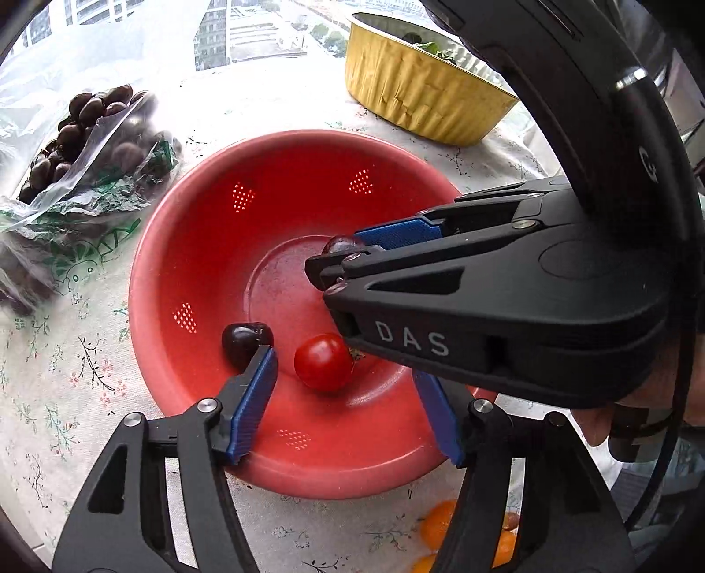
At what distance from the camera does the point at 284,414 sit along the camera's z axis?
125 millimetres

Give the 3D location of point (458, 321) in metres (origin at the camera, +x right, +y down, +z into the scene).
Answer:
(0.019, 0.006, 0.041)

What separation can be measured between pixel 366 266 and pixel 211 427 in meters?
0.068

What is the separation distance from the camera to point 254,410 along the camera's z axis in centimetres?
8.3

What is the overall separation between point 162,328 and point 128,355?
0.233ft

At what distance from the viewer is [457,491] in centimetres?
13.7

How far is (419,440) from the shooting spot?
0.104 meters

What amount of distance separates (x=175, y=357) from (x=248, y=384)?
0.128 ft

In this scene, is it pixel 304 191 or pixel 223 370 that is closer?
pixel 223 370

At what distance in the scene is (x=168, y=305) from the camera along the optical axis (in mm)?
107

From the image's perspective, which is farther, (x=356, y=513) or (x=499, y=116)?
(x=499, y=116)

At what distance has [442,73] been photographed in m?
0.178

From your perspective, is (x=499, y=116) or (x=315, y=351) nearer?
(x=315, y=351)

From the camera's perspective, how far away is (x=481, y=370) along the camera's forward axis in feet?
0.140

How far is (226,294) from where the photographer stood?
15.1 centimetres

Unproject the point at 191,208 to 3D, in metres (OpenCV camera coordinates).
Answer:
(-0.079, -0.038, 0.121)

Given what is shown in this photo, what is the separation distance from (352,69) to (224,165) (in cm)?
22.0
